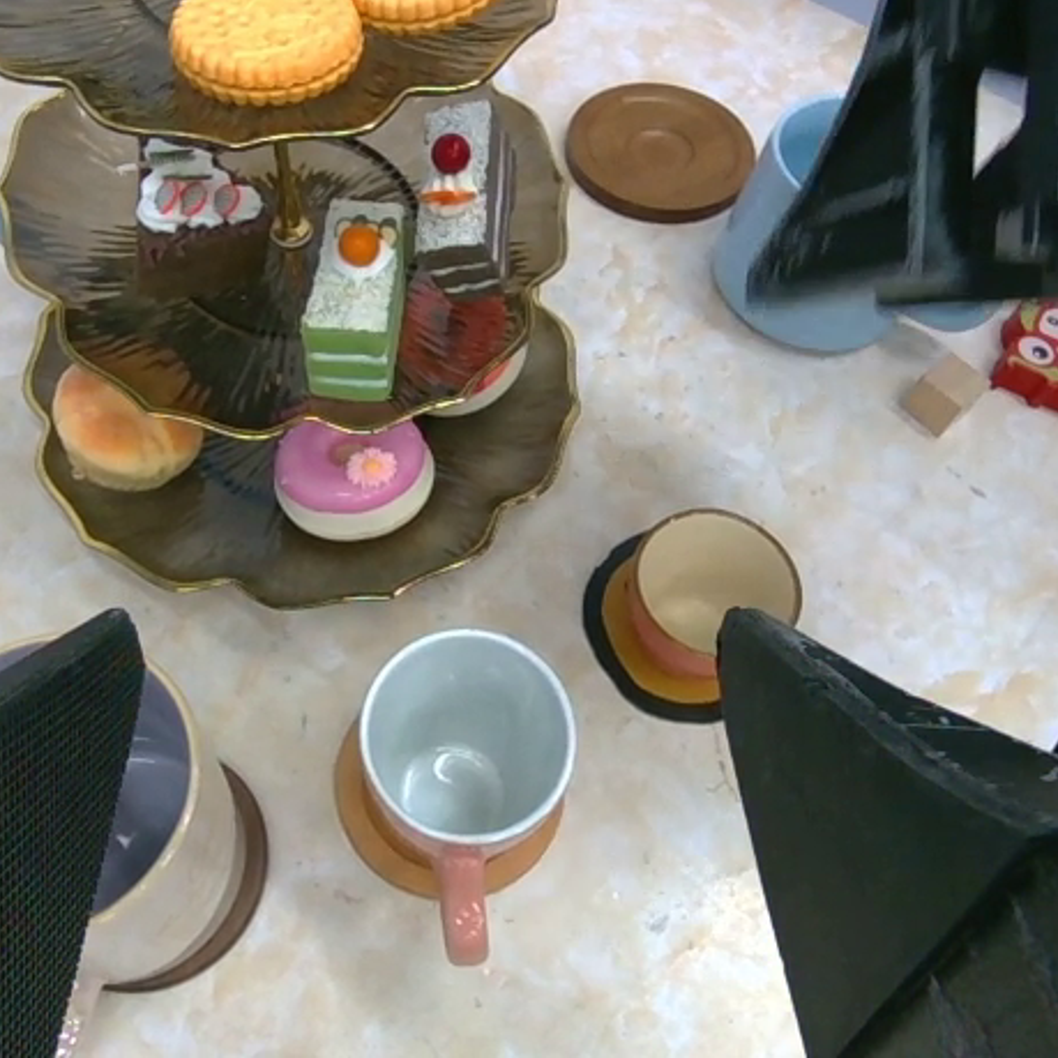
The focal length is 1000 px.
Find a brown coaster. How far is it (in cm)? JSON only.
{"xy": [660, 146], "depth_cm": 58.6}
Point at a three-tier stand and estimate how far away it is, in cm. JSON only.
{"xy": [63, 26], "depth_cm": 25.1}
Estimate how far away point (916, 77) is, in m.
0.248
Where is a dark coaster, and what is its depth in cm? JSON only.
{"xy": [667, 701], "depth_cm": 41.6}
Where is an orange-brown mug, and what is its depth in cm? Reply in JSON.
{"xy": [708, 563], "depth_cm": 38.8}
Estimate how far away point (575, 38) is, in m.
0.645
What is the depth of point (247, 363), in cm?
34.8
